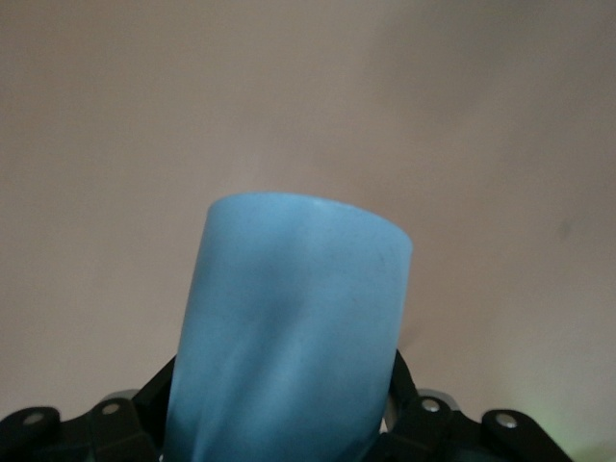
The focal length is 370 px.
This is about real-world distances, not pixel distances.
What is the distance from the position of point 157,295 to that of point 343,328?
0.482 metres

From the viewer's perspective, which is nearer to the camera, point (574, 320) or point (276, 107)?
point (276, 107)

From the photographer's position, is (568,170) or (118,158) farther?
(118,158)

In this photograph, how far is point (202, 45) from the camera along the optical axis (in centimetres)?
37.7

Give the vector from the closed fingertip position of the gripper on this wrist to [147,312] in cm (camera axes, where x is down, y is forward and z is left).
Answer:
(4.9, 37.0, 22.5)

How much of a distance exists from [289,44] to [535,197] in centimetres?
30.6

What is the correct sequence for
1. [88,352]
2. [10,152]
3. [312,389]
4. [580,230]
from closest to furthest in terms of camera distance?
[312,389]
[580,230]
[10,152]
[88,352]

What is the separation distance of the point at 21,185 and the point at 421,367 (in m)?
0.580

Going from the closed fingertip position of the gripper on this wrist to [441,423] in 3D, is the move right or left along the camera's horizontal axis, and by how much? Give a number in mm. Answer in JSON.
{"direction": "right", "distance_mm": 46}

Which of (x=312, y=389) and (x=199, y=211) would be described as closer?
(x=312, y=389)

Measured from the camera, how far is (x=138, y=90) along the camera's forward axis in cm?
40.4

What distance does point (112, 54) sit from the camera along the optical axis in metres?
0.391

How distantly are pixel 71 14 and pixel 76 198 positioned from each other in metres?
0.207

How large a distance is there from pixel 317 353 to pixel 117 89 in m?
0.423

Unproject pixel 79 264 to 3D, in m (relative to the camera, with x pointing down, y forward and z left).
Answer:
(0.040, 0.513, 0.321)

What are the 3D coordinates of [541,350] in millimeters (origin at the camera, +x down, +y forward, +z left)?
(152, 486, -303)

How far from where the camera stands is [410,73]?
366mm

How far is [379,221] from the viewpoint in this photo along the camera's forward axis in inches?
4.07

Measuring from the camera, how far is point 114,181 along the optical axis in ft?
1.486

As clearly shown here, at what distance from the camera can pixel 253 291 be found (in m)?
0.095

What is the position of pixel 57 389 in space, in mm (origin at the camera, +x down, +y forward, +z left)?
(263, 631, 433)

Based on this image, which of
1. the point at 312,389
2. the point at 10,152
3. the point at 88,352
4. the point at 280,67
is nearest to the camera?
the point at 312,389

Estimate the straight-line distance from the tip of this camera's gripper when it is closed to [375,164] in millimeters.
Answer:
292

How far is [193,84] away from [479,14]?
28.8 centimetres

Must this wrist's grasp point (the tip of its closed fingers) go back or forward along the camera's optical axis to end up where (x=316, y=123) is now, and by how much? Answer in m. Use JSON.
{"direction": "forward", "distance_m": 0.233}

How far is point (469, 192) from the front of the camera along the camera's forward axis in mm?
409

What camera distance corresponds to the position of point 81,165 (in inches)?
17.66
